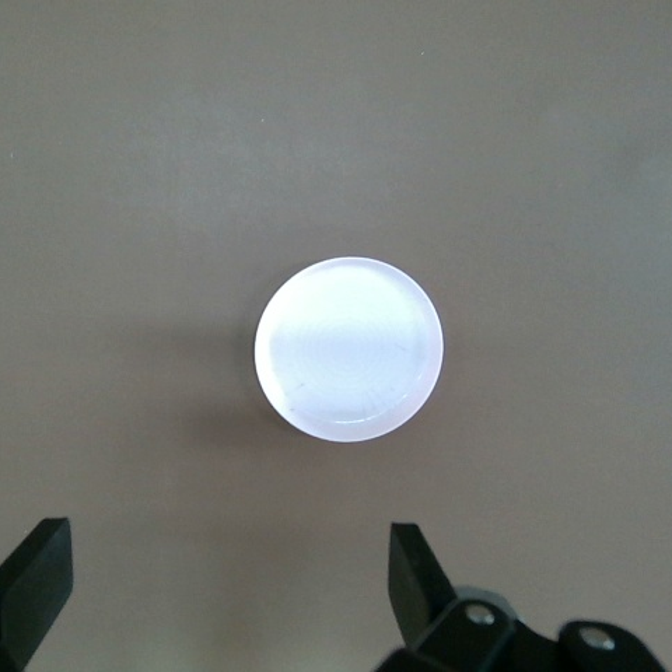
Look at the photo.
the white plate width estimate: 185mm
